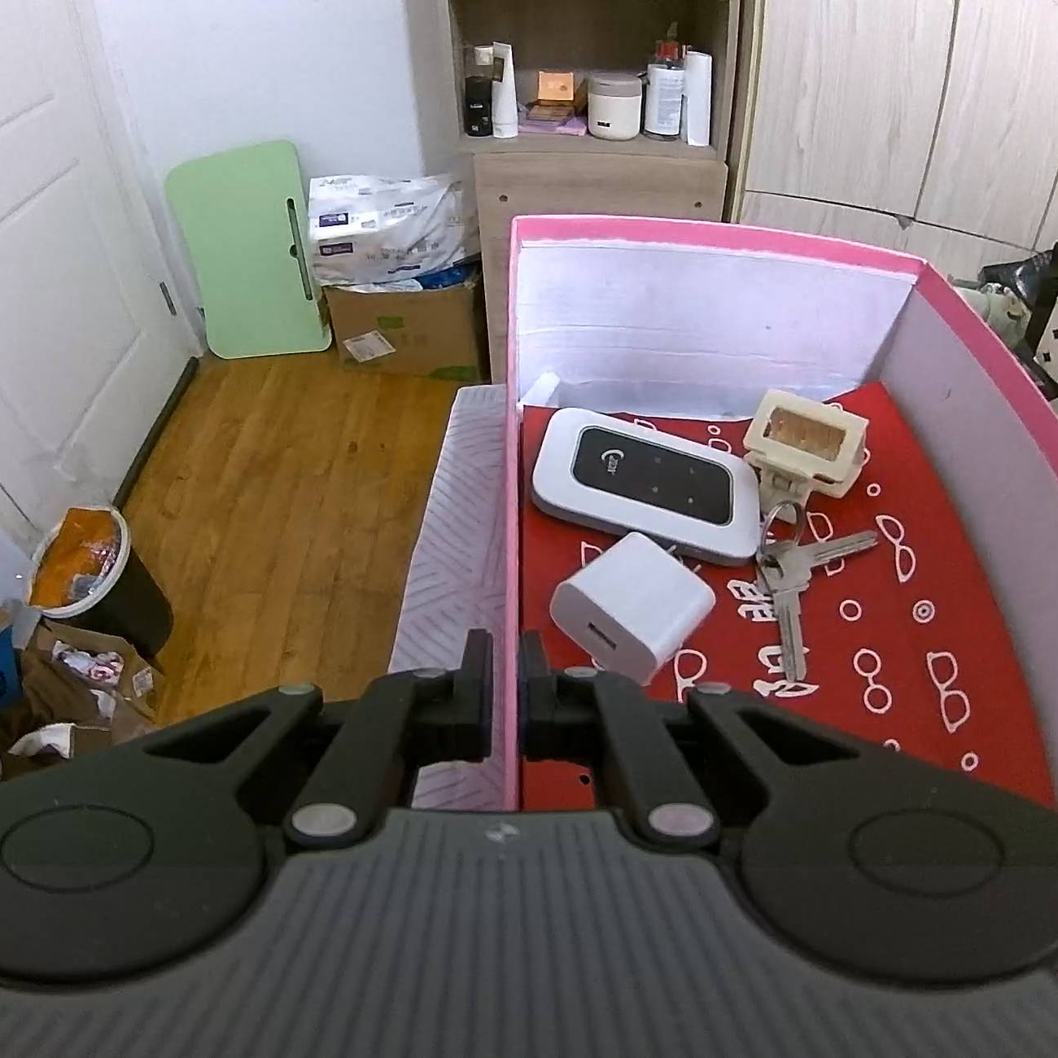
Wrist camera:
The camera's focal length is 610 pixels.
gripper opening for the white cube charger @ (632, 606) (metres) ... 0.04
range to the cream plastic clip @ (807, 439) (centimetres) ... 24
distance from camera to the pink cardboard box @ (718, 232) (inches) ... 9
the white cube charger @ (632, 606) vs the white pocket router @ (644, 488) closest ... white cube charger
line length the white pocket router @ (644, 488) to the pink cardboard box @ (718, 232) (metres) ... 0.12
